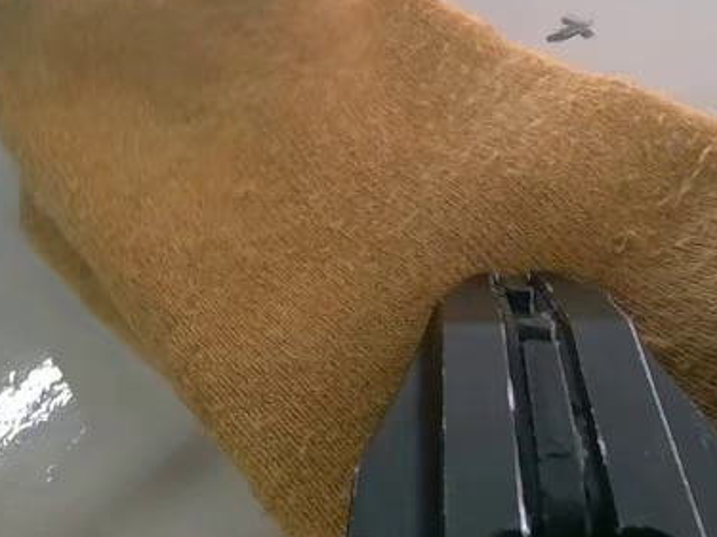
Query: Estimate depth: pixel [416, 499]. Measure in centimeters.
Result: Approx. 6.2 centimeters
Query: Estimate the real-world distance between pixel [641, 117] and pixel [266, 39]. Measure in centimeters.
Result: Approx. 6.5 centimeters
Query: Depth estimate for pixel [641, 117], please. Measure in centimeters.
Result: Approx. 9.9 centimeters
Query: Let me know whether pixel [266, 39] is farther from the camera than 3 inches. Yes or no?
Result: Yes
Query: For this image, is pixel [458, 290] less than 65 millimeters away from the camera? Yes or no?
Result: No
